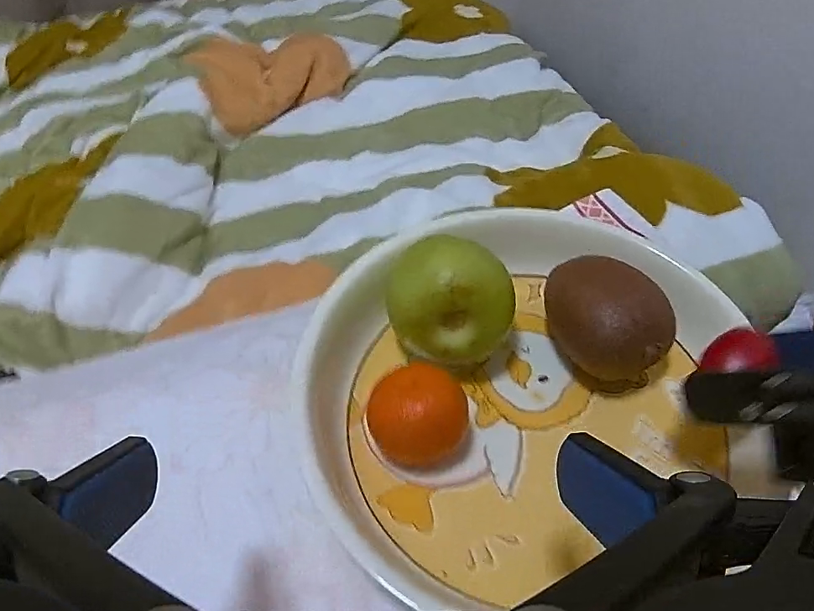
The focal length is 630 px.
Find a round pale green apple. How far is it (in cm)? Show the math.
Location: (447, 292)
Opposite edges: (388, 283), (512, 317)
Size in pixels = √((512 - 388)² + (317 - 283)²) = 129 px
Actual size ≈ 5.1 cm
Depth = focal length × actual size / size in pixels = 630 × 5.1 / 129 = 24.9 cm
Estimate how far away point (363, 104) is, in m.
0.76
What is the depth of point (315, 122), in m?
0.74
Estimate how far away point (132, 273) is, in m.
0.53
